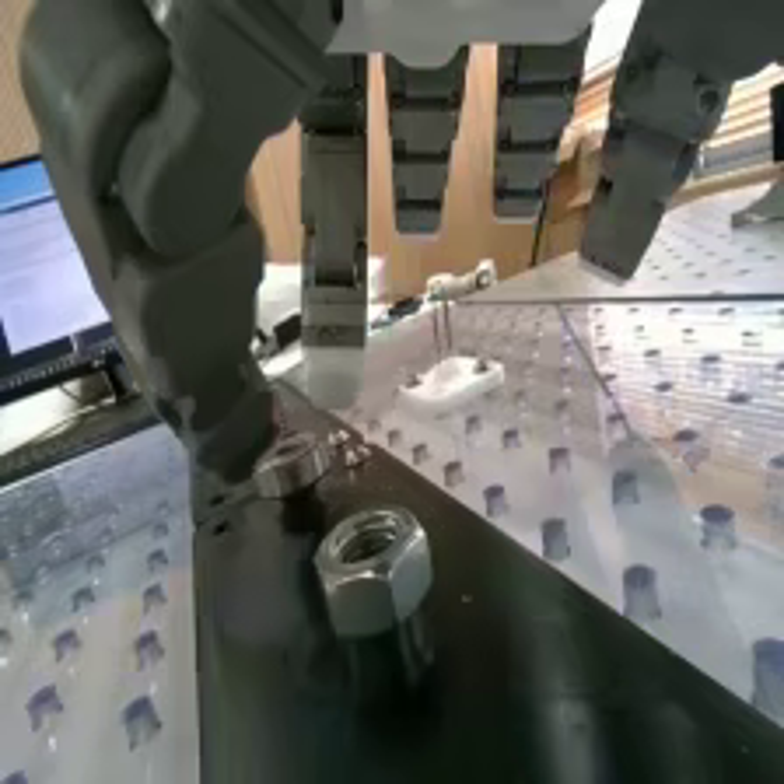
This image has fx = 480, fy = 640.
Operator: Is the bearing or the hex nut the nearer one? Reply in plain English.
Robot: Measured from the camera, the closer of the bearing and the hex nut is the hex nut.
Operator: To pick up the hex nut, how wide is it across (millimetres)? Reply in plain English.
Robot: Width-wise, the hex nut comes in at 18 mm.
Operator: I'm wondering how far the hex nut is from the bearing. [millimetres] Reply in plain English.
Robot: Measured in 3D, the distance from the bearing to the hex nut is 65 mm.
